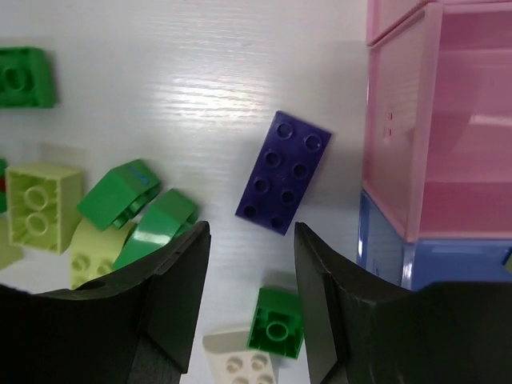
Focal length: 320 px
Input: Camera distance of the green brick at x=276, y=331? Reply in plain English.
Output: About 18.5cm from the camera.
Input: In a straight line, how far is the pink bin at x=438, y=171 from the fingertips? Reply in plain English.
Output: The fingertips are 10.6cm from the pink bin at x=438, y=171.
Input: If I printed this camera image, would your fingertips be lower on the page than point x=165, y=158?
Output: Yes.
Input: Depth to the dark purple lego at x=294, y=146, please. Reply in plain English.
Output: Roughly 16.6cm from the viewpoint.
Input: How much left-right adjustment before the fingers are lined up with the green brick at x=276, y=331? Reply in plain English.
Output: About 1.4cm right.
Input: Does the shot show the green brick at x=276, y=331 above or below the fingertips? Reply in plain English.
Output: The green brick at x=276, y=331 appears below the fingertips in the shot.
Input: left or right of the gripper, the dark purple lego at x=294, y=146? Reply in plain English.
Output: The dark purple lego at x=294, y=146? right.
